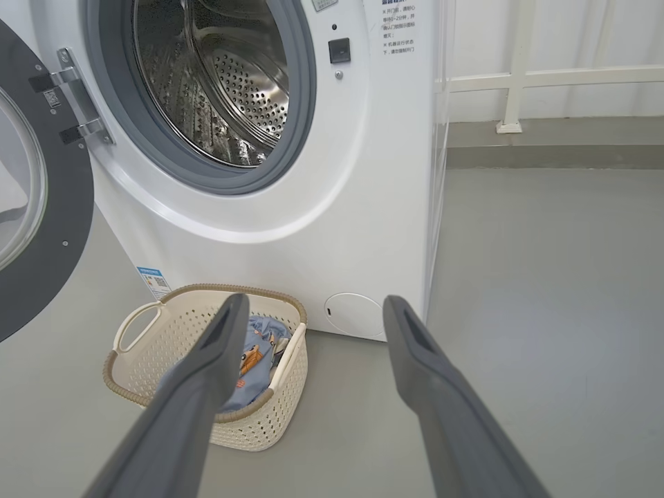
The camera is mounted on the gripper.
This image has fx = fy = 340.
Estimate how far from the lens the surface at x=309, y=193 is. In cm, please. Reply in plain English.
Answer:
In this image, the depth of the surface at x=309, y=193 is roughly 45.9 cm.
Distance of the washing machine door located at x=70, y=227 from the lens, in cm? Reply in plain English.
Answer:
The distance from the camera to the washing machine door located at x=70, y=227 is 47.3 cm.
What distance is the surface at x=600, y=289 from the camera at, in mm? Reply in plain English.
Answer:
In this image, the depth of the surface at x=600, y=289 is roughly 636 mm.
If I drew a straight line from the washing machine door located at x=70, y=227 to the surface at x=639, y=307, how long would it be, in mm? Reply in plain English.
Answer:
Measured point to point, the washing machine door located at x=70, y=227 and the surface at x=639, y=307 are 910 mm apart.
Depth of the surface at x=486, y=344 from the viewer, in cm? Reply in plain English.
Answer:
In this image, the depth of the surface at x=486, y=344 is roughly 57.3 cm.
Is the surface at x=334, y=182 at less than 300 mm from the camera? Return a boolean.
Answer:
False
